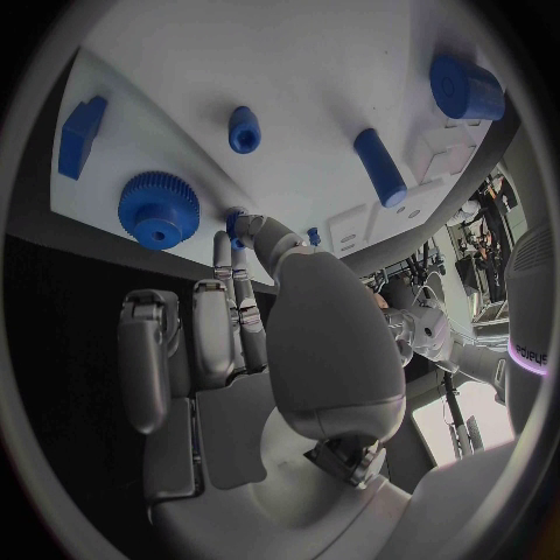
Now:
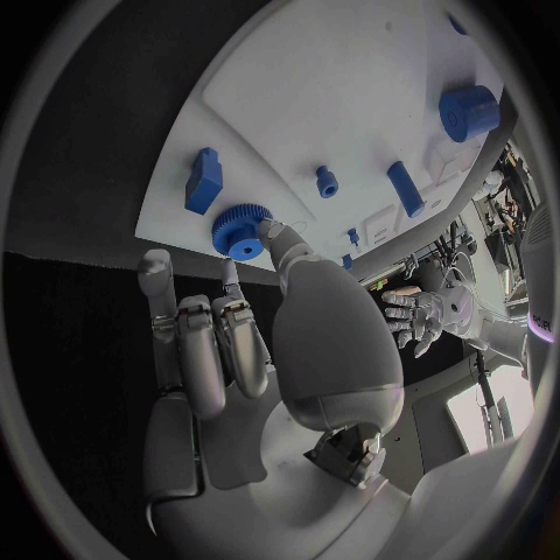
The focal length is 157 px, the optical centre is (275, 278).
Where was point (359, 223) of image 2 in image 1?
[322, 222]
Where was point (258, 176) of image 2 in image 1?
[161, 132]
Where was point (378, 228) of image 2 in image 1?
[345, 231]
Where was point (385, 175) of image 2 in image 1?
[350, 148]
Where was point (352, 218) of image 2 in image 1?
[312, 214]
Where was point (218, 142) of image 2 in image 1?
[107, 87]
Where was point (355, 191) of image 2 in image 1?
[306, 166]
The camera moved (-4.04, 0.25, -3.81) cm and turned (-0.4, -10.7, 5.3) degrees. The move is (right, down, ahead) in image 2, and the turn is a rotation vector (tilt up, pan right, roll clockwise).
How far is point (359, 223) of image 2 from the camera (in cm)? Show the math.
Same point in image 1: (322, 222)
Lens distortion: too large to triangulate
Estimated depth ≈ 20.3 cm
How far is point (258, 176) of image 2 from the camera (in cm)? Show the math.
Same point in image 1: (161, 132)
Lens distortion: too large to triangulate
Estimated depth ≈ 10.2 cm
